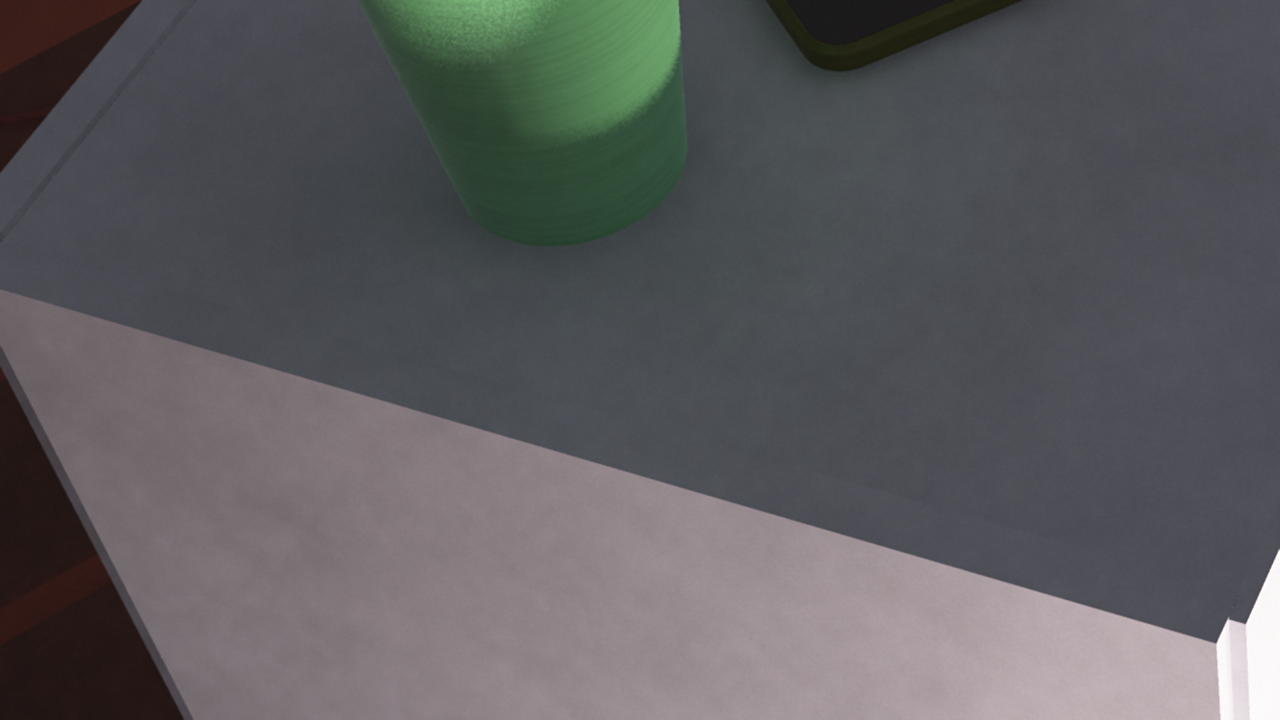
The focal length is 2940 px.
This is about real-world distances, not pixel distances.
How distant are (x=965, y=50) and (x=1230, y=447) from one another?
0.434ft

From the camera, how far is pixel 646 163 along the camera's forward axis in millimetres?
645

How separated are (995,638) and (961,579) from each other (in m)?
0.02

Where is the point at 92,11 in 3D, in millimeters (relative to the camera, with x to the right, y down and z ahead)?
(-580, -369, 3110)

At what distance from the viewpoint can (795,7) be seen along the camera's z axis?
2.236 feet

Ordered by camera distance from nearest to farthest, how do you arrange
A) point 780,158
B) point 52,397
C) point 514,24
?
1. point 514,24
2. point 780,158
3. point 52,397

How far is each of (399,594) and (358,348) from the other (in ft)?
0.26

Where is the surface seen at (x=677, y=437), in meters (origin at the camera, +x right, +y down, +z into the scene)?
(0.008, 0.016, 0.612)

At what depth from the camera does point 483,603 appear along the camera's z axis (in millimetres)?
683

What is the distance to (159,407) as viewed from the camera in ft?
2.25

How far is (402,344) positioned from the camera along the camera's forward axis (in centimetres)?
64.5

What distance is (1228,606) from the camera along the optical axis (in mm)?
560

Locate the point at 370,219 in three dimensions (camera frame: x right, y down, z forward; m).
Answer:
(-0.062, -0.032, 0.672)

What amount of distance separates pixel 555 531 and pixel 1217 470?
14.6 centimetres

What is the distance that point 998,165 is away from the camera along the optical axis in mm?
648

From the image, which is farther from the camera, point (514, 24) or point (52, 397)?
point (52, 397)

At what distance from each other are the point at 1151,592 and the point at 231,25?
0.29 meters

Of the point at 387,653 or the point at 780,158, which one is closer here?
the point at 780,158

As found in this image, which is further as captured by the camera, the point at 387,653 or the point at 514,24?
the point at 387,653

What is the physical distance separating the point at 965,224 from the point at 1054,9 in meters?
0.07

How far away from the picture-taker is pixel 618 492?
0.62 m

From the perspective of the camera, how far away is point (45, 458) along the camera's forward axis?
230.5 cm

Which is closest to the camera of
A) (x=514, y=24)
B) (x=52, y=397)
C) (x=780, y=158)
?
(x=514, y=24)
